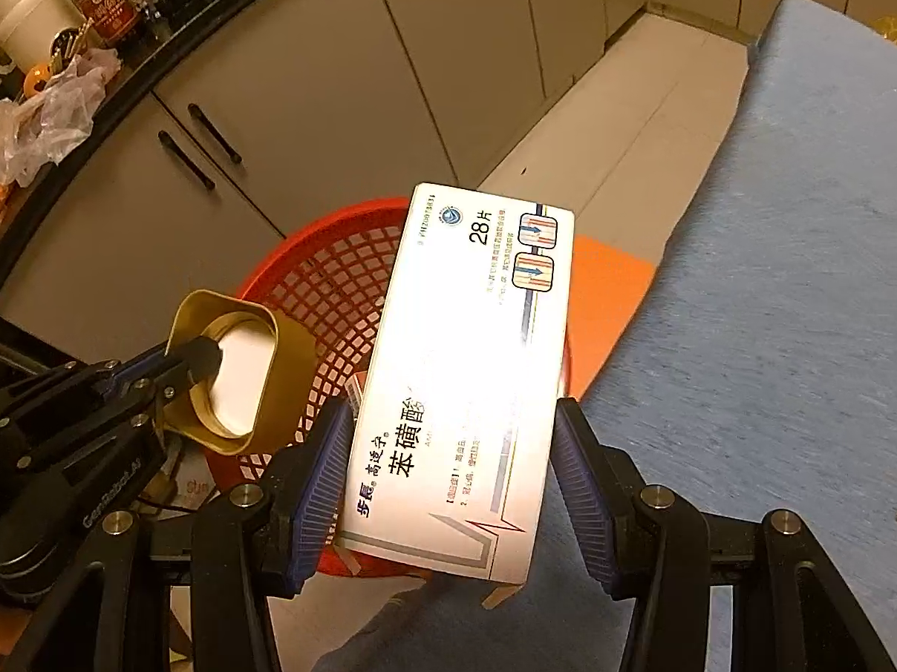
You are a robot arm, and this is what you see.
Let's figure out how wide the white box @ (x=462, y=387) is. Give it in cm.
5.0
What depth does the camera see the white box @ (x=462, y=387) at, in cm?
11.8
